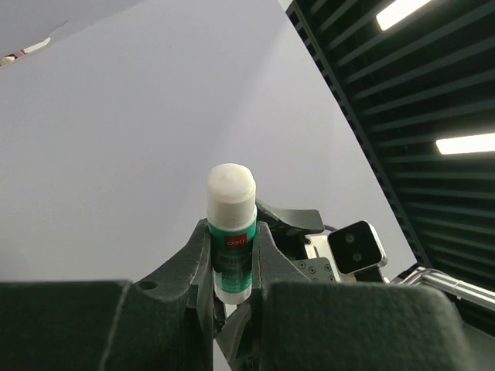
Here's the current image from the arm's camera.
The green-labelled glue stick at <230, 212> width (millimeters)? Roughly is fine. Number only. 18
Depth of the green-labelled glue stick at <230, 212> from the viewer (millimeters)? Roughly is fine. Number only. 109
